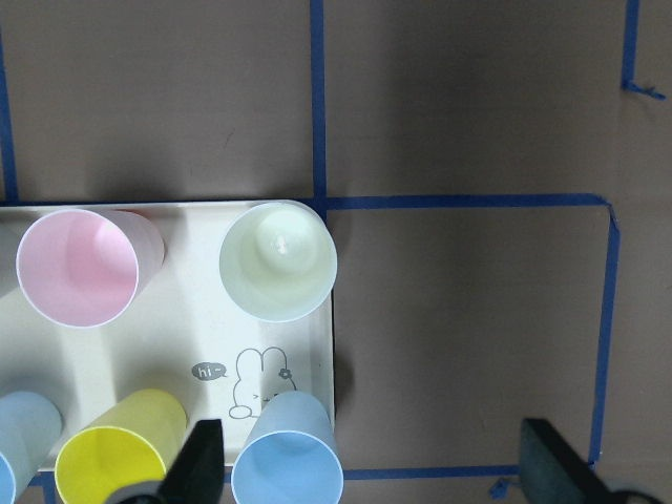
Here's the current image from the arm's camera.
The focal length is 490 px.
For horizontal centring in the image, the cup has to move to the right.
Gripper direction (vertical, image) to get away from the cup: down.
To align with the gripper, the tray located at column 183, row 340 must be shifted in the image frame to the right.
Vertical direction in the photo, the cup to the tray located at column 183, row 340: down.
